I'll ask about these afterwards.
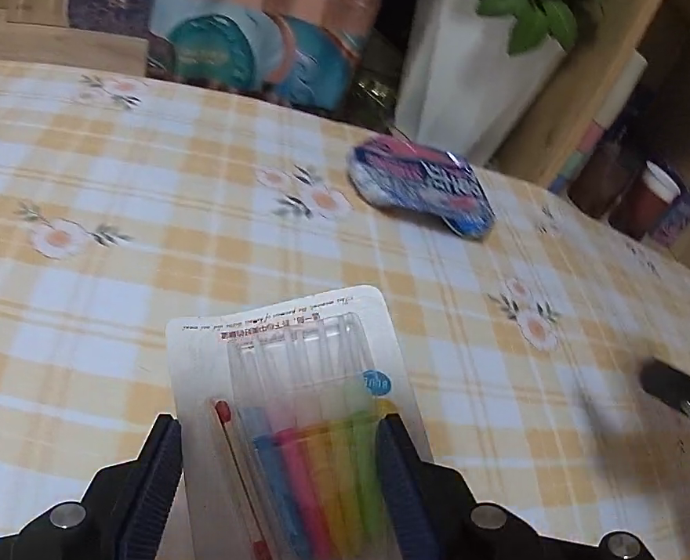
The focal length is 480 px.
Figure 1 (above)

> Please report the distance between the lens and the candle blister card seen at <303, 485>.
125 millimeters
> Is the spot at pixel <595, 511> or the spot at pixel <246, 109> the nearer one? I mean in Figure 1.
the spot at pixel <595, 511>
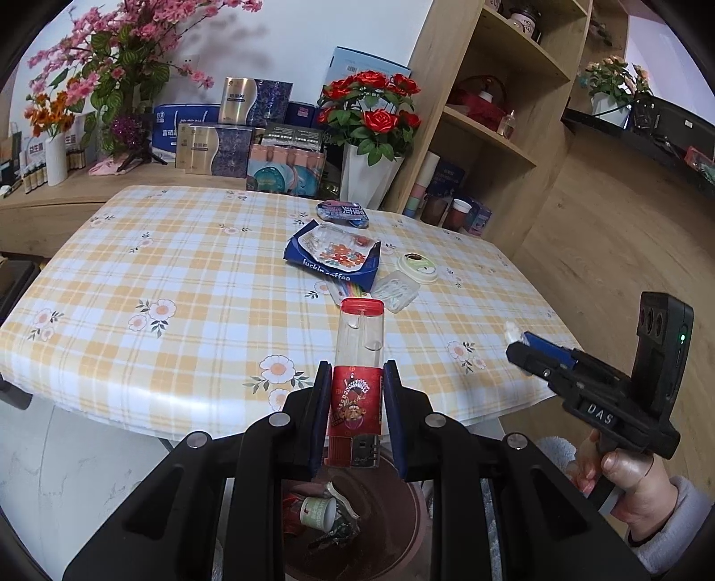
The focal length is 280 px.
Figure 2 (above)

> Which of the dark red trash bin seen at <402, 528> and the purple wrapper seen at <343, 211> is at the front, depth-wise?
the dark red trash bin
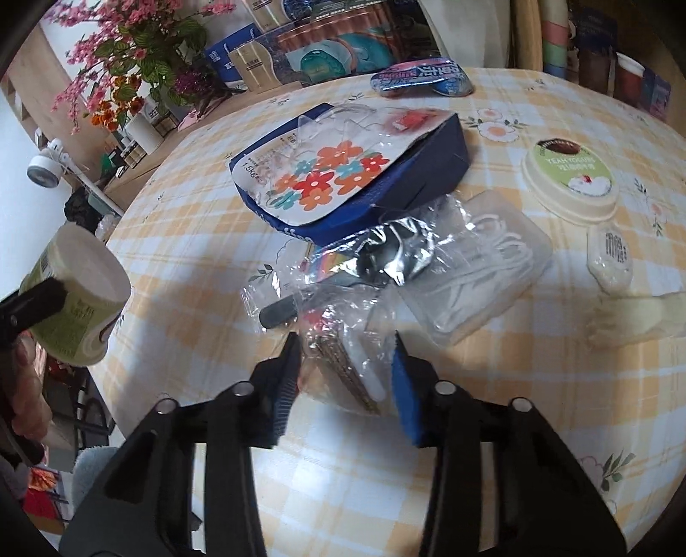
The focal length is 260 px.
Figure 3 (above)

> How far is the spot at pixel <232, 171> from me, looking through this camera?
174 millimeters
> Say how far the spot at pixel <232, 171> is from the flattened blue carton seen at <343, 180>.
90 millimeters
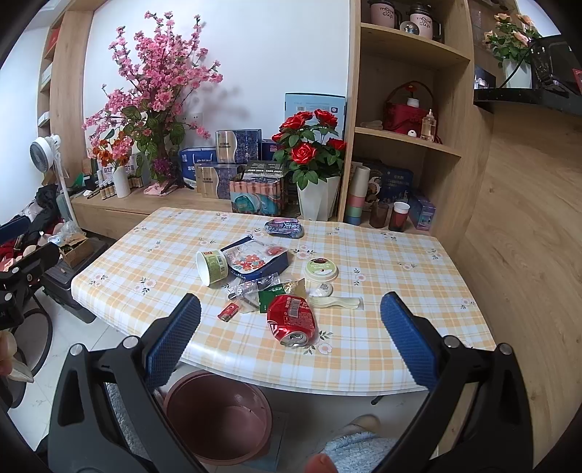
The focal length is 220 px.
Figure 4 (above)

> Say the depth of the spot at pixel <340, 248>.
680 millimeters
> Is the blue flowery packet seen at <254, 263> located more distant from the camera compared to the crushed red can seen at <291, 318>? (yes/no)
yes
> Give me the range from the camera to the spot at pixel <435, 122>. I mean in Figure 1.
495 millimeters
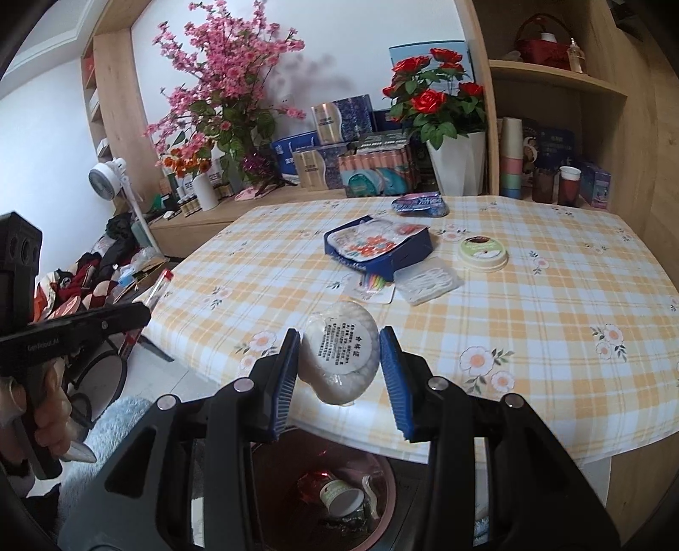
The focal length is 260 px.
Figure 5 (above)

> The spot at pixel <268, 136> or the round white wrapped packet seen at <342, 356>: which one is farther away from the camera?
the spot at pixel <268, 136>
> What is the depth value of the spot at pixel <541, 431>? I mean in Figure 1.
261 millimeters
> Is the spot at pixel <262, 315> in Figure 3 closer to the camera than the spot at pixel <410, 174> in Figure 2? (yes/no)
yes
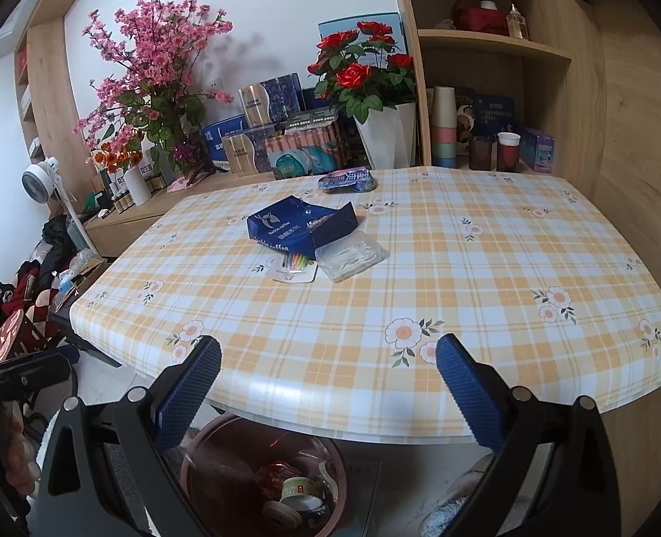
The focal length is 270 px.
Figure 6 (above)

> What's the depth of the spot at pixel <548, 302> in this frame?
249 millimeters
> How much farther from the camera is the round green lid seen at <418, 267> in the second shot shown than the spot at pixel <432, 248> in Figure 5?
97 millimeters
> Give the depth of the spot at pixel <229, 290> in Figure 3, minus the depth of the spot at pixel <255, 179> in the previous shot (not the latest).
-970 millimeters
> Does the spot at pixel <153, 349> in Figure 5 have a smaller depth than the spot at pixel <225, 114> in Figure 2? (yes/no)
no
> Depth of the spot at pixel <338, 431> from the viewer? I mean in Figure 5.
227 millimeters
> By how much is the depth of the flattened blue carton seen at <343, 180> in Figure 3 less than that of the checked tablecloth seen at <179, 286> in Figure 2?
180 millimeters
